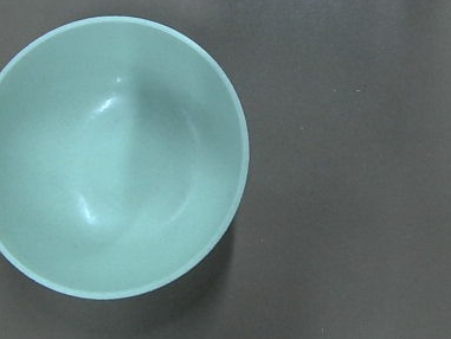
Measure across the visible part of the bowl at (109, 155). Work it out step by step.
Physical span ≈ 13.4 cm
Opposite edges: (108, 17), (108, 298)
Apparent span = 298 − 17 = 281 px
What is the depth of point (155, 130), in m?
0.311
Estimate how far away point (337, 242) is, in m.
0.300
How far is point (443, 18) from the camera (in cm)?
31.3
